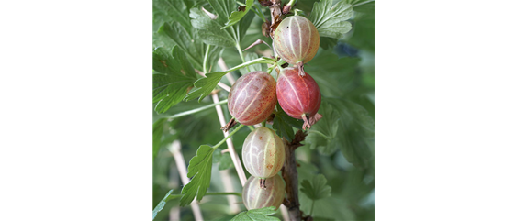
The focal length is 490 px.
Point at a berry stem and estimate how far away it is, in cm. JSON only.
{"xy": [228, 137], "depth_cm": 20.8}
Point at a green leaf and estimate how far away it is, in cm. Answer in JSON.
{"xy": [215, 79], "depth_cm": 20.0}
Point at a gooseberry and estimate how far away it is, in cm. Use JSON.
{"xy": [297, 94], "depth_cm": 17.4}
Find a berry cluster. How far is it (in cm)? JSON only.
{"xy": [263, 104], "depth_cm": 18.6}
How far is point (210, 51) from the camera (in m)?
0.25
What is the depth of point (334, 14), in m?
0.20
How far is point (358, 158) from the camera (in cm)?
27.9
